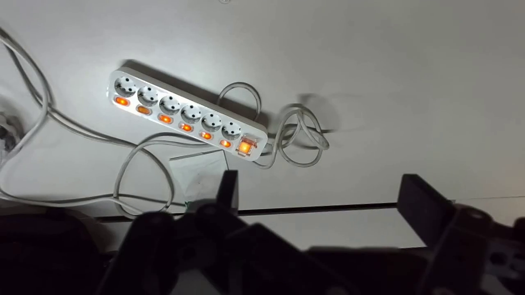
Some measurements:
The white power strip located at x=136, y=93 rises 5.9 centimeters from the work surface.
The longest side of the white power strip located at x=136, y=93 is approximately 31.1 centimeters.
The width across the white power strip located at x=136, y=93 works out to 7.9 centimeters.
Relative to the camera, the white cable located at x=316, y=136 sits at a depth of 67.7 centimeters.
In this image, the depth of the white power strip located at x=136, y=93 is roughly 55.8 centimeters.
